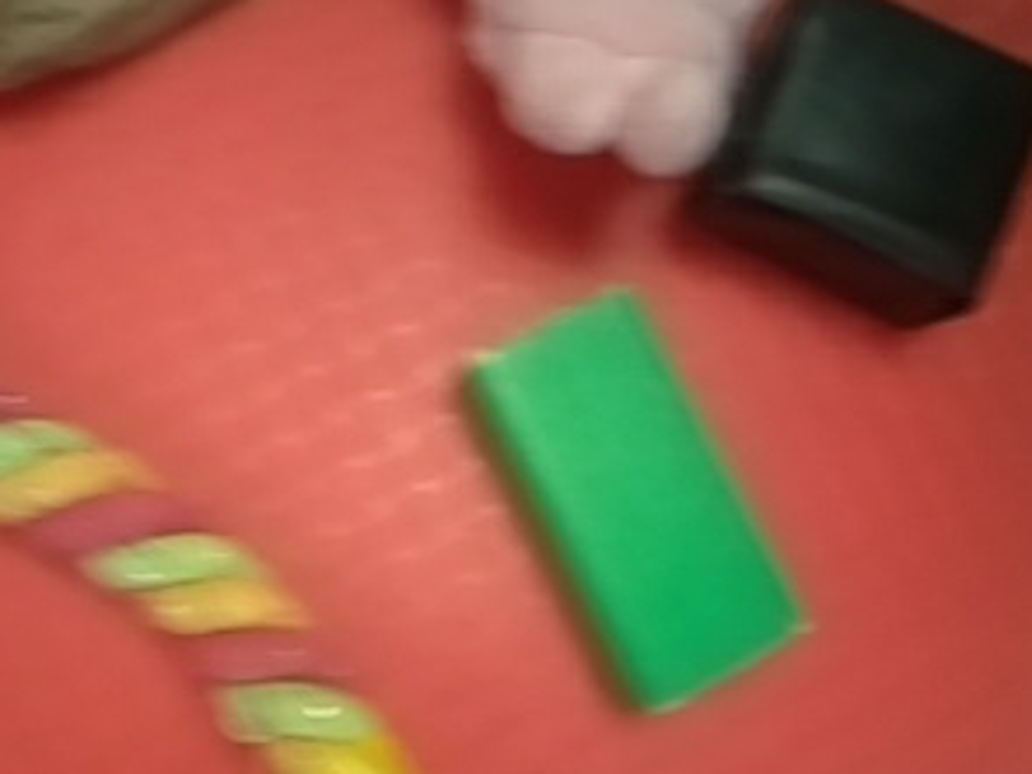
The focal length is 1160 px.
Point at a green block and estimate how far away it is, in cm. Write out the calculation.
Position in the image: (634, 499)
Edge pixels: (535, 325), (729, 682)
Apparent size = √((729 - 535)² + (682 - 325)²) = 406 px
Actual size ≈ 6.0 cm
Distance = focal length × actual size / apparent size = 1160 × 6.0 / 406 = 17.1 cm
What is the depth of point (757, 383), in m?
0.193
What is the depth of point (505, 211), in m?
0.193
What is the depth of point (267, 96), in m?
0.191
